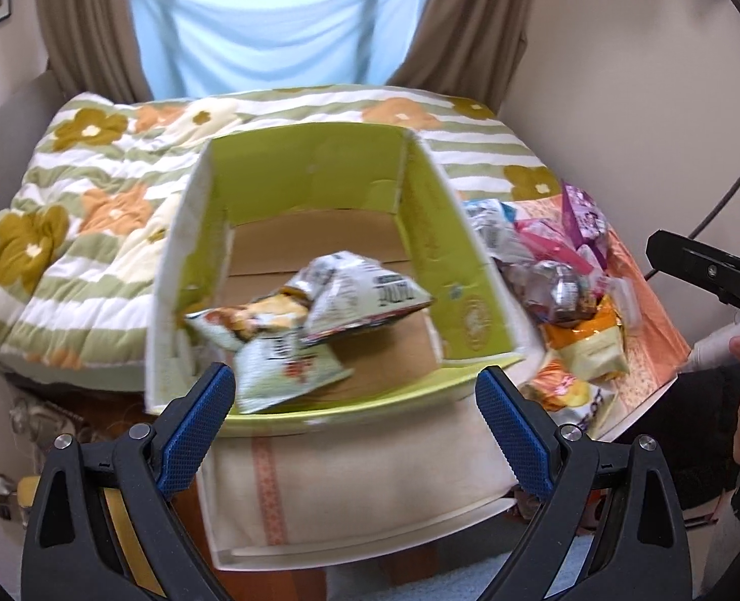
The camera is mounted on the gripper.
depth at the open cardboard box at column 448, row 275: 316 mm.
which nearer the spot at pixel column 309, row 516 vs the spot at pixel column 527, row 478: The spot at pixel column 527, row 478.
the spot at pixel column 556, row 259 camera distance: 378 mm.
the spot at pixel column 288, row 53 distance to camera: 1055 mm.
3D dist the open cardboard box at column 448, row 275 to the spot at pixel column 288, row 53: 1398 mm.
the spot at pixel column 278, row 325 depth estimate: 252 mm.
the spot at pixel column 384, row 500 depth estimate: 261 mm.
